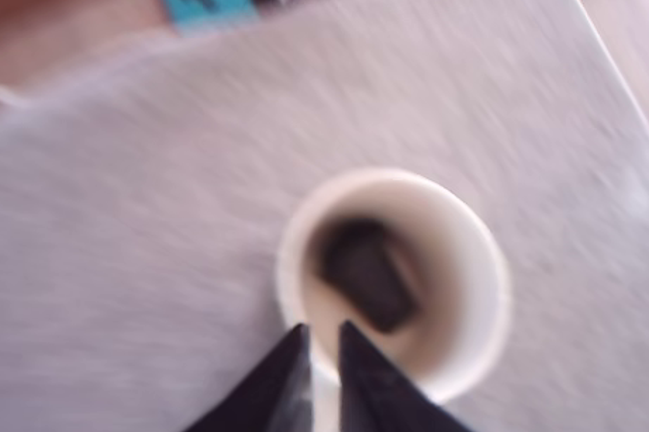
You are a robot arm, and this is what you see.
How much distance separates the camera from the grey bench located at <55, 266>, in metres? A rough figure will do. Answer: The grey bench located at <55, 266> sits about 0.28 metres away.
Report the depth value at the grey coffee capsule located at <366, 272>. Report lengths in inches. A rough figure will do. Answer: Depth: 12 inches.
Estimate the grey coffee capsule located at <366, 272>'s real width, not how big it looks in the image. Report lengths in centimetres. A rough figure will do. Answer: Roughly 3 centimetres.
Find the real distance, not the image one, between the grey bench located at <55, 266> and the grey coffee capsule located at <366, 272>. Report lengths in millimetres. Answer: It's about 142 millimetres.
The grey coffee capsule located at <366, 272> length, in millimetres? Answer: Roughly 55 millimetres at its longest.
